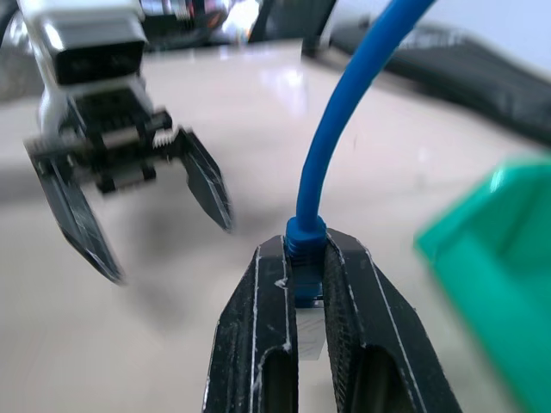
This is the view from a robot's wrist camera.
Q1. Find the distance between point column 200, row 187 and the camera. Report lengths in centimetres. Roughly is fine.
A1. 20 centimetres

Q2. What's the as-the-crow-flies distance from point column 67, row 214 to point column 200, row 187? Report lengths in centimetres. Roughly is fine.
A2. 7 centimetres

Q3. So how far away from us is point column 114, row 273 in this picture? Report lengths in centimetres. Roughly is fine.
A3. 15 centimetres

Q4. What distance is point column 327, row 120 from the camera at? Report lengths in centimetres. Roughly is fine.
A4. 7 centimetres

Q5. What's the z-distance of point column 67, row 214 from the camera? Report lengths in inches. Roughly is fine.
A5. 6 inches

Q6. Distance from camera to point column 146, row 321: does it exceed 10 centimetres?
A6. yes

